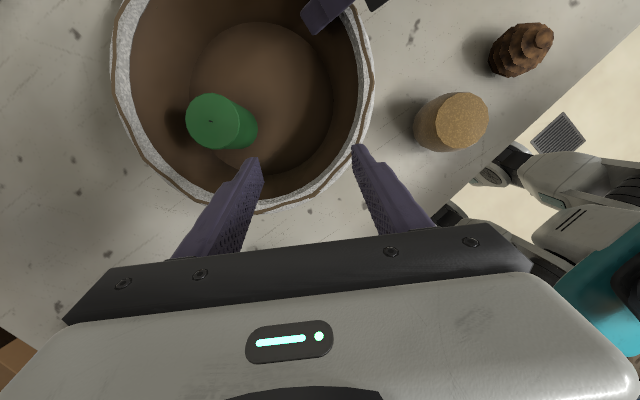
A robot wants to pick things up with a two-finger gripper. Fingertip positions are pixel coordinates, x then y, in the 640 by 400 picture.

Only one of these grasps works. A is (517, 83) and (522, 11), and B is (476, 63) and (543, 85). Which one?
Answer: A

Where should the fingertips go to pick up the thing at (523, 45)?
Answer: [[512, 19], [528, 79]]

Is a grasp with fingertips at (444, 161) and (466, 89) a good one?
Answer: Yes

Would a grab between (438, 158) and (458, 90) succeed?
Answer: Yes

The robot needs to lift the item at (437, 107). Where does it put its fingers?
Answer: [[443, 85], [448, 158]]

